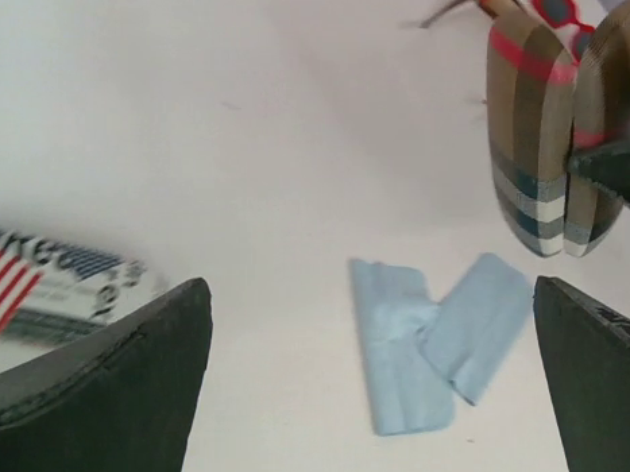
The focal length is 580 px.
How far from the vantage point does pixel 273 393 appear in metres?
0.401

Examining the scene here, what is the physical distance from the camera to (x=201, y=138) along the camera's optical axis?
0.481m

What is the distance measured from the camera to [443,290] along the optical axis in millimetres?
484

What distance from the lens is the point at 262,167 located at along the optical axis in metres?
0.486

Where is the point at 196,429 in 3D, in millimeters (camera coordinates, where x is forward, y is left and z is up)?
(376, 73, -121)

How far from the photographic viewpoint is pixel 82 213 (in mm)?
420

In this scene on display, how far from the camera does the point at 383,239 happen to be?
490 millimetres

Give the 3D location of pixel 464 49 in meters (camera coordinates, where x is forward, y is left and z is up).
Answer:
(0.656, -0.174, 0.217)

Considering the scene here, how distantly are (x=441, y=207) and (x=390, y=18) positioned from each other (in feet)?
0.798

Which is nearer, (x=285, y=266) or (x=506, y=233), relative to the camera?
(x=285, y=266)

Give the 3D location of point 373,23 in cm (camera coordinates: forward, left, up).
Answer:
(62.2, -6.4, 23.0)

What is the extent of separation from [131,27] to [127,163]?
0.462 ft

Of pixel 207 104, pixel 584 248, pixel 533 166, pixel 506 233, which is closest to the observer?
pixel 533 166

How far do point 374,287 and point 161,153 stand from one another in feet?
0.643

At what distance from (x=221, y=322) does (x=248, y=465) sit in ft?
0.314

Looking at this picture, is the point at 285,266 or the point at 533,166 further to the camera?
the point at 285,266

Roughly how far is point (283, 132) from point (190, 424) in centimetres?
39.7

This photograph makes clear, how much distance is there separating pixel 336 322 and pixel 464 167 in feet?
0.734

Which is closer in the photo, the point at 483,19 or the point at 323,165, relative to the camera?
the point at 323,165

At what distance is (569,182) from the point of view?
29.3cm

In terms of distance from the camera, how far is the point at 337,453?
39.5 cm

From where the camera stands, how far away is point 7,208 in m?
0.406

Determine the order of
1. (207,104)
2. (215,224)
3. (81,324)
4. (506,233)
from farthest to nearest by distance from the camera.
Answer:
(506,233)
(207,104)
(215,224)
(81,324)
